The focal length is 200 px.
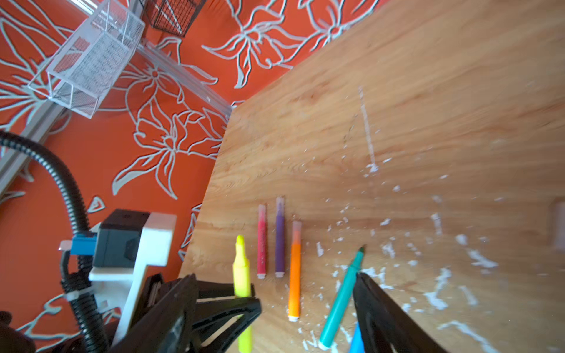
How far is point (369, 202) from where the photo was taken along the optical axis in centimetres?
28.1

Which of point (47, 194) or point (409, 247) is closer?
point (409, 247)

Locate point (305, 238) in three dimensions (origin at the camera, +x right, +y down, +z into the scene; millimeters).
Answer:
(49, 103, 332)

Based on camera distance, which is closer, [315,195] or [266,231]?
[315,195]

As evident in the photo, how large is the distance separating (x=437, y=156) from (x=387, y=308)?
0.792 ft

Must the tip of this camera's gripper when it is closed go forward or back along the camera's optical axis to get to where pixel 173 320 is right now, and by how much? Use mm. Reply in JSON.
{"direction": "back", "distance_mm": 17}

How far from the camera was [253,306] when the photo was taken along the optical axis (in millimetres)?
201

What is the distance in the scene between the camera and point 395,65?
1.123 ft

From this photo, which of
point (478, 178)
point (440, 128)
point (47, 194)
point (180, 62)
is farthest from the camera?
point (180, 62)

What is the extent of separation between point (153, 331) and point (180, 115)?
30.35 inches

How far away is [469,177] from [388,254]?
0.118m

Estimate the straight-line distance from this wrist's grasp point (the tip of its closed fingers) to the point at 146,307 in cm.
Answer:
15.4

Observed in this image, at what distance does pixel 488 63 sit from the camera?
0.807 ft

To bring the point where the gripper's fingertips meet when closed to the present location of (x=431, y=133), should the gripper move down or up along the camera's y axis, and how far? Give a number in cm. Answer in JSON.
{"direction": "up", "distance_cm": 9.8}

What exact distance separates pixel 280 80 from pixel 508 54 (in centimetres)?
50.0

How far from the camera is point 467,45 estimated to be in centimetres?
27.2

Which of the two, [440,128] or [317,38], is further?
[317,38]

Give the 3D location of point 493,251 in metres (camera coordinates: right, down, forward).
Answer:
(0.201, 0.069, 0.183)

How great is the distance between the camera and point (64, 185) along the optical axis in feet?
0.493

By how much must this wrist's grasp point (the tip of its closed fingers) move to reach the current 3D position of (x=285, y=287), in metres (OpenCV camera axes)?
(0.014, 0.124, 0.226)

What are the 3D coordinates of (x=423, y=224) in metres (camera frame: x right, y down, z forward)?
(0.169, 0.056, 0.227)

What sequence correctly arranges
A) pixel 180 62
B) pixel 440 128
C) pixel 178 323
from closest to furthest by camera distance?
pixel 178 323 → pixel 440 128 → pixel 180 62

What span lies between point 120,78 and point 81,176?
297 mm

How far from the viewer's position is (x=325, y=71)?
483mm

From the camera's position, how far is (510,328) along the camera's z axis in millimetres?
161

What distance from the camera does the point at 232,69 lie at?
2.279 feet

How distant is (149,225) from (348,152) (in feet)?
0.977
